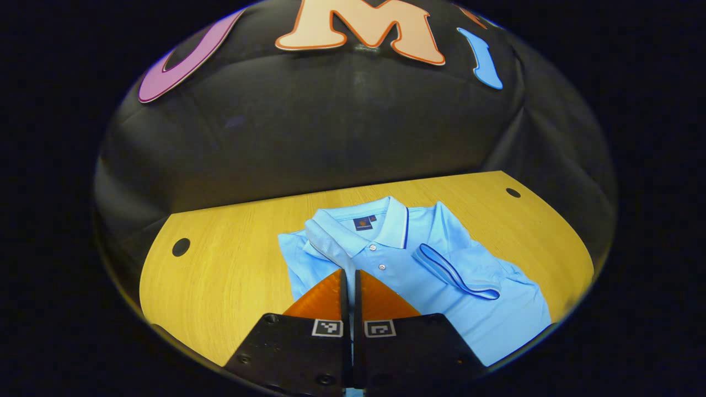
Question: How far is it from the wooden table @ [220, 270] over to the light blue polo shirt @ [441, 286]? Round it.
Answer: 30 cm.

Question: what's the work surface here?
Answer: It's a light wood-look tabletop with a black backdrop behind it.

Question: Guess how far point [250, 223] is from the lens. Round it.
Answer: 28 cm.

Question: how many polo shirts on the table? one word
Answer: One

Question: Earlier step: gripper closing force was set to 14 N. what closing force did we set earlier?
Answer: 14 N

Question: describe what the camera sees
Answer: A fisheye view of a gripper with orange and black fingers over a light blue polo shirt on a wooden table, with big colourful letters on the black backdrop behind.

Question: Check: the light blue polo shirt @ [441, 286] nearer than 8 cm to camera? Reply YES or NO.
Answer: NO.

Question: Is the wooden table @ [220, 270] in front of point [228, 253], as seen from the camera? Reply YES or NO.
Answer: YES.

